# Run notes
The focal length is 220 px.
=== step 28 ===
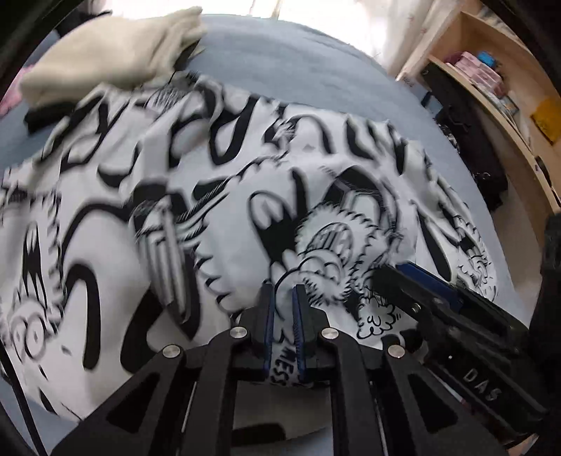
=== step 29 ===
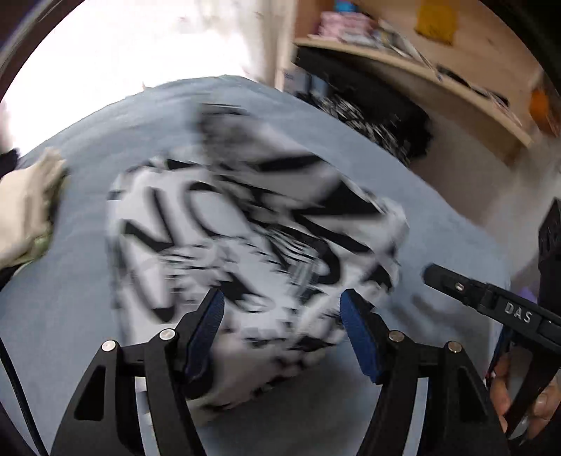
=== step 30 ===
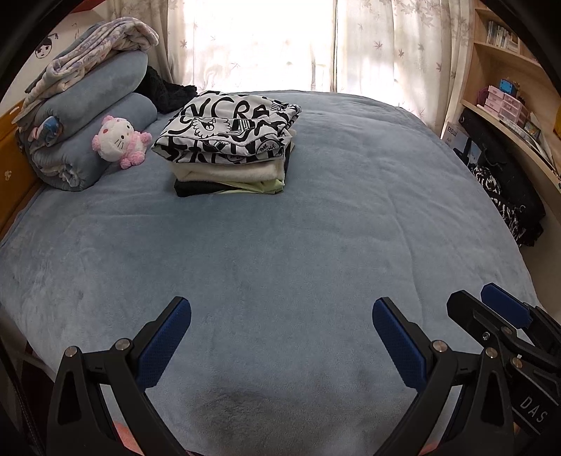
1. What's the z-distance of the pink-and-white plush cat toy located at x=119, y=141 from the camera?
49.7 centimetres
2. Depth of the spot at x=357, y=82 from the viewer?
106.6 centimetres
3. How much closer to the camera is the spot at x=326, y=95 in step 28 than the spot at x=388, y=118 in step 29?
42.4 centimetres
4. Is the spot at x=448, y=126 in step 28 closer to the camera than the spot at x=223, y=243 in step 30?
no
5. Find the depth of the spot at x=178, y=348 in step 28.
6.8 centimetres
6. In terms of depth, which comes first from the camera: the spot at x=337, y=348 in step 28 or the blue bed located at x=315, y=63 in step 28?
the spot at x=337, y=348 in step 28
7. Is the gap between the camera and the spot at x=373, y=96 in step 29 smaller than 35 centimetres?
no
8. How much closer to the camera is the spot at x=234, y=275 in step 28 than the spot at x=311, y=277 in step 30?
21.8 centimetres
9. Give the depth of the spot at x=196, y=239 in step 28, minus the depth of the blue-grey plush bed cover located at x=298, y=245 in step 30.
-25.5 centimetres
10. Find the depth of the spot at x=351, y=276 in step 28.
13.1 centimetres
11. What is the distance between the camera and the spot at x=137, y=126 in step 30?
71.1 centimetres
